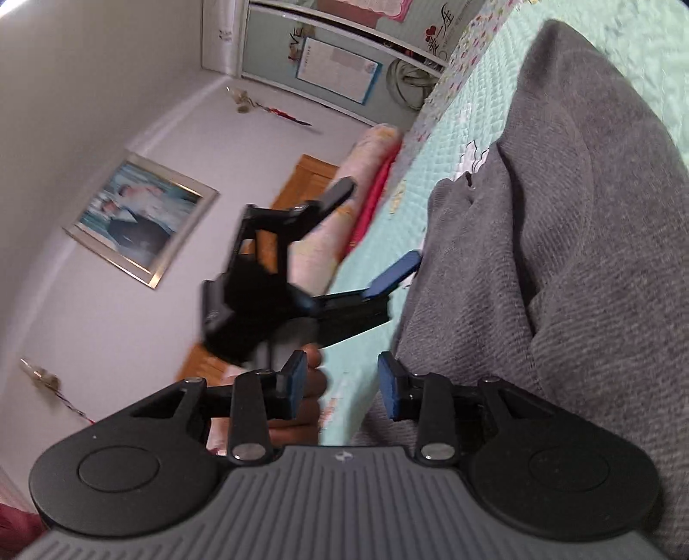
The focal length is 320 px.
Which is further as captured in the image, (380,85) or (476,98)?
(380,85)

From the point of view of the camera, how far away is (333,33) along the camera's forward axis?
178.6 cm

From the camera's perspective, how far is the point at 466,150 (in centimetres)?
34.1

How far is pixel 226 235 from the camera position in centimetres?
182.2

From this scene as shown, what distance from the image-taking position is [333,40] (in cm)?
184.4

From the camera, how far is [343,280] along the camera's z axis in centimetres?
94.9

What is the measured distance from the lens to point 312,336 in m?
0.255

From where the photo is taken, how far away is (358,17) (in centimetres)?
161.7

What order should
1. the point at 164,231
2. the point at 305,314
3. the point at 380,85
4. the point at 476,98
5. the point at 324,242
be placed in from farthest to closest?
1. the point at 380,85
2. the point at 164,231
3. the point at 324,242
4. the point at 476,98
5. the point at 305,314

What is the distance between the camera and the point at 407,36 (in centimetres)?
164.8

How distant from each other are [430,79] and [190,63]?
206.3cm

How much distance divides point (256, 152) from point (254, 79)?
3.009 feet

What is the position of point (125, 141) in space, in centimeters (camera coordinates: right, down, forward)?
(-166.4, -105.7, 181.6)

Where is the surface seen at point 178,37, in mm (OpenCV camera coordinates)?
(-1376, -1994, 1759)

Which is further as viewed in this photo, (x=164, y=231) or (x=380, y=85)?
(x=380, y=85)

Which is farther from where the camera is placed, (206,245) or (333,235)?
(206,245)

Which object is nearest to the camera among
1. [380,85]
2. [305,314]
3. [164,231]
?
[305,314]

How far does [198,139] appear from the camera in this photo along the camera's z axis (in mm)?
2004

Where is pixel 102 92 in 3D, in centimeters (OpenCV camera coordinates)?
(-167.8, -129.8, 141.2)

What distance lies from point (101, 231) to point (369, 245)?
179.4cm

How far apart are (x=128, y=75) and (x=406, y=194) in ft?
7.705

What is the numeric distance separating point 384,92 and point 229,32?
140.8 centimetres

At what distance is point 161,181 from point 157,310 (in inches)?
34.77
